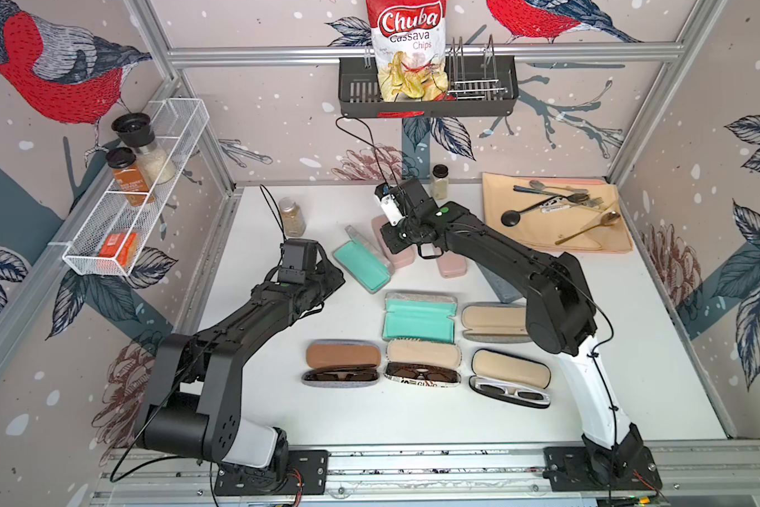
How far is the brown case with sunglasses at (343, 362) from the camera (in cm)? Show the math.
Opposite edges: (304, 362), (382, 362)
True size ≈ 16.9 cm
Size in the image = 382 − 304 = 78 px
Focal length ≈ 400 px
Distance = focal length × true size ÷ size in the image = 400 × 16.9 ÷ 78 = 86.7 cm
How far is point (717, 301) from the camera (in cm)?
88.0
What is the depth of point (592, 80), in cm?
105.3
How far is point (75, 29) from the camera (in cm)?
71.6
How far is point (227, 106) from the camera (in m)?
1.09
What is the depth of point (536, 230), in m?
1.11
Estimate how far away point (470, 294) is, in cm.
98.2
